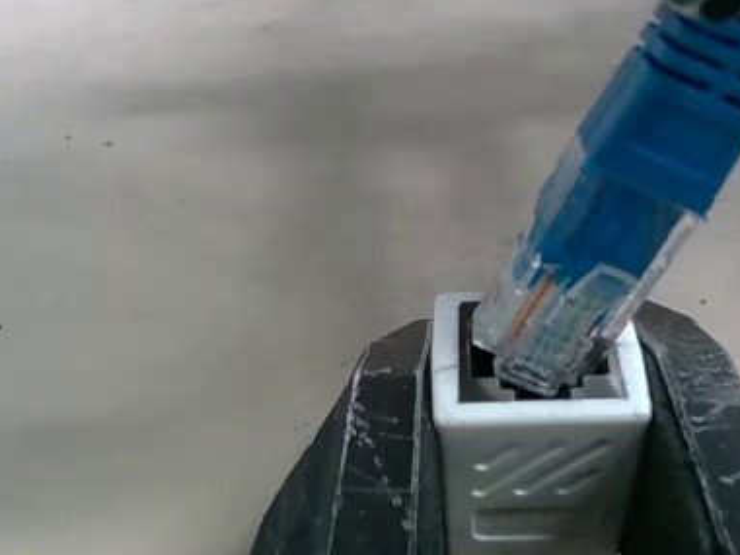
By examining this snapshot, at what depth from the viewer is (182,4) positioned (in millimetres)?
214

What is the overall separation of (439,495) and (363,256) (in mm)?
64

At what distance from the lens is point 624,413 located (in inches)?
2.77

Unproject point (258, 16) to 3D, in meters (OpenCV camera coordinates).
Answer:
(-0.029, -0.068, 0.206)

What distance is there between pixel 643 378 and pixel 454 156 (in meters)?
0.087

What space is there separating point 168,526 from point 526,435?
5.0 cm

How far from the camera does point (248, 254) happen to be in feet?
0.445

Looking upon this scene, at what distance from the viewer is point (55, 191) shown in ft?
0.509

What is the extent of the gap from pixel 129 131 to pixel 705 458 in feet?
0.462

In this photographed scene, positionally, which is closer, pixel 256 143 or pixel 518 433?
pixel 518 433

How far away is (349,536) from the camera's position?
62 millimetres

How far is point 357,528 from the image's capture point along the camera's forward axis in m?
0.062

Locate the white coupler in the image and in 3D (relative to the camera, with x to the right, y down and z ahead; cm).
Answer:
[536,468], at (1.7, 1.9, 7.5)

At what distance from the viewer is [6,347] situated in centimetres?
12.4

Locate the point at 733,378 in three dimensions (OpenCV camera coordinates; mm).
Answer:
(35, 10, 71)

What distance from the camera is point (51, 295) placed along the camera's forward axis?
133 millimetres

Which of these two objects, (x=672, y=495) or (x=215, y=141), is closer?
(x=672, y=495)
